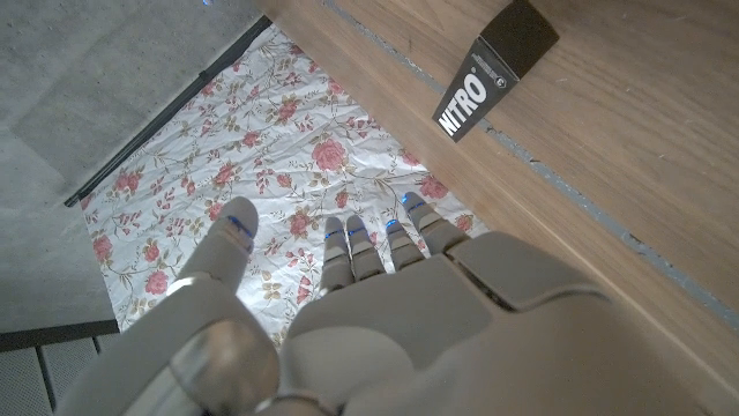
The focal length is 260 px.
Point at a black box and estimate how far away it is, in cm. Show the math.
Pixel: (516, 38)
Endpoints: (469, 51), (509, 89)
Apparent size = √((509 − 469)² + (89 − 51)²) = 55 px
Real size ≈ 4.0 cm
Depth = focal length × real size ÷ apparent size = 260 × 4.0 ÷ 55 = 18.9 cm
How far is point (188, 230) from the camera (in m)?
0.69
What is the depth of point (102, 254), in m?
0.76
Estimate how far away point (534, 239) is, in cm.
40.7
